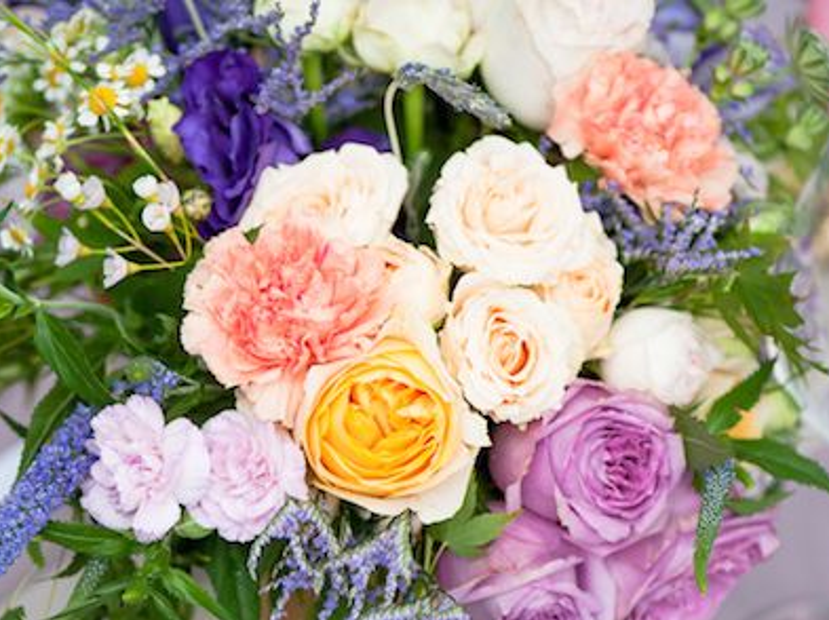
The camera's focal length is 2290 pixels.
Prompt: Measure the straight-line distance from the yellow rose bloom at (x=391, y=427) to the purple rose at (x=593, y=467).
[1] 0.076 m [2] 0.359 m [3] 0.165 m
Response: 1

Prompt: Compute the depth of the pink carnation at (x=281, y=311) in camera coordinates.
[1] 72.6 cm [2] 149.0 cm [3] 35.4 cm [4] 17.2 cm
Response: 1

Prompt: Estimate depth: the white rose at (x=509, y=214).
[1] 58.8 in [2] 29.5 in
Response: 2

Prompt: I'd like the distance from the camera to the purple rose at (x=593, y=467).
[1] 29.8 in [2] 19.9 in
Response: 1

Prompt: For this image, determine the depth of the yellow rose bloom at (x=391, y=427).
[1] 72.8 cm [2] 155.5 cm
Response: 1

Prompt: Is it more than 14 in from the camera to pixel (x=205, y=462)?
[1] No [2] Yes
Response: 2

